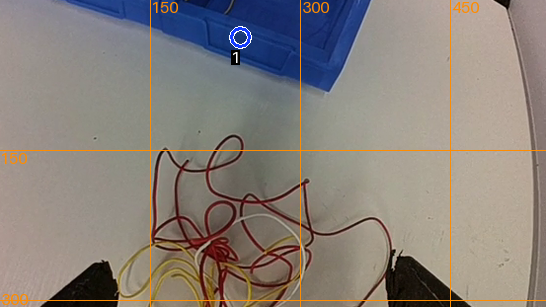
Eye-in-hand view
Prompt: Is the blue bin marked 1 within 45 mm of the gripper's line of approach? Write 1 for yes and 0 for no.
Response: 1

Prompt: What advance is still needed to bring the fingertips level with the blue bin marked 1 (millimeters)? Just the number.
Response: 199

